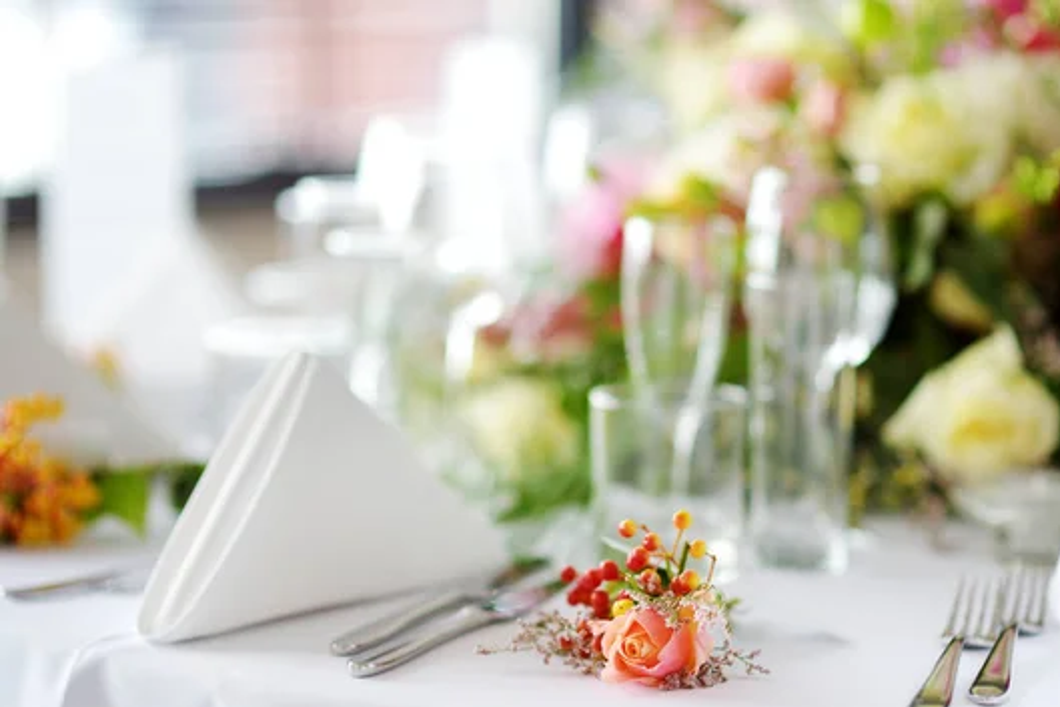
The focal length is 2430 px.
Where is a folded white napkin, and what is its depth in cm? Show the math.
Location: (307, 515)
Edge pixels: (155, 567), (435, 479)
Apparent size = sqrt((435 - 155)^2 + (567 - 479)^2) = 294 px
Physical size ≈ 13.4 cm
Depth = focal length * physical size / apparent size = 2430 * 13.4 / 294 = 110.8 cm
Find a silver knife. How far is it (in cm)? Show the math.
Location: (427, 611)
Edge pixels: (331, 651), (546, 561)
Apparent size = sqrt((546 - 331)^2 + (651 - 561)^2) = 233 px
Physical size ≈ 10.3 cm
Depth = focal length * physical size / apparent size = 2430 * 10.3 / 233 = 107.4 cm
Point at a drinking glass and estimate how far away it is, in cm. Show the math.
Location: (810, 353)
Edge pixels: (798, 565), (822, 177)
Apparent size = sqrt((822 - 798)^2 + (565 - 177)^2) = 389 px
Physical size ≈ 20.0 cm
Depth = focal length * physical size / apparent size = 2430 * 20.0 / 389 = 124.9 cm
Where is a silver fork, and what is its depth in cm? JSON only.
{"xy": [950, 657], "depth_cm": 103.9}
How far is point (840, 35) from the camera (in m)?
1.473
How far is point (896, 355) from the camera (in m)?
1.411
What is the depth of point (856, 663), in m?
1.056
